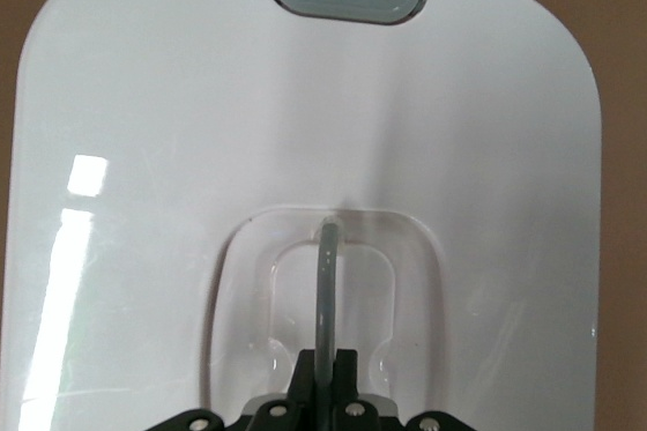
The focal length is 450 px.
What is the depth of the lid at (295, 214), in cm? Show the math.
True size ≈ 23.3 cm
Edges: (10, 210), (599, 219)
Size in pixels = √((599 − 10)² + (219 − 210)²) = 589 px
Depth = focal length × true size ÷ size in pixels = 450 × 23.3 ÷ 589 = 17.8 cm
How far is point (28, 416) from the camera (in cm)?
16.2
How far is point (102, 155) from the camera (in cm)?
17.1
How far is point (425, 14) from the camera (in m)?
0.185
